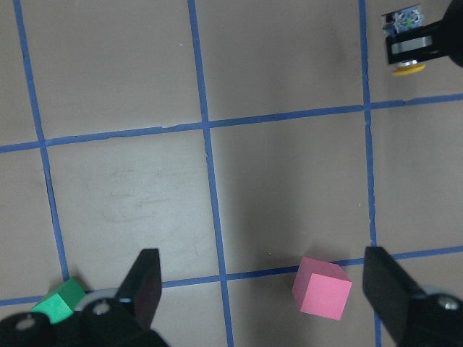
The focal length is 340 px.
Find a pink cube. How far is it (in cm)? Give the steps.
Pixel: (322, 285)
Opposite edges: (295, 280), (347, 297)
Size in the image = √((347 − 295)² + (297 − 280)²) = 55 px
Physical size ≈ 7.8 cm
Depth = focal length × physical size / size in the image = 340 × 7.8 / 55 = 48.2 cm
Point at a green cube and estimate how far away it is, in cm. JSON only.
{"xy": [58, 303], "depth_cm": 47.3}
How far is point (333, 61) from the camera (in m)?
0.490
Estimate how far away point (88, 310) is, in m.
0.096
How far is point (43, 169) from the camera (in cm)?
49.6
